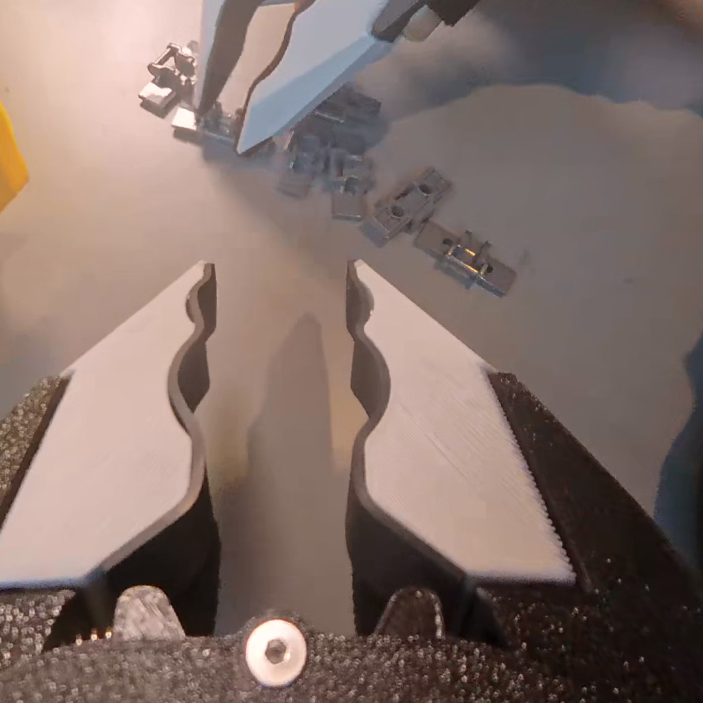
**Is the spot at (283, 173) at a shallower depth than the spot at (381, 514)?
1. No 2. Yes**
1

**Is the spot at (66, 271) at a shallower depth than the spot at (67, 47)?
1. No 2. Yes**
2

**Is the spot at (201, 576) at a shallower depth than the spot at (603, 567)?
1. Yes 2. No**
2

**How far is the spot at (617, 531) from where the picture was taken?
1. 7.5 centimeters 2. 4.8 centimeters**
1

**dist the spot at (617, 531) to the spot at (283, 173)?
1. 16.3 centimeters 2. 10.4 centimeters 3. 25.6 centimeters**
1

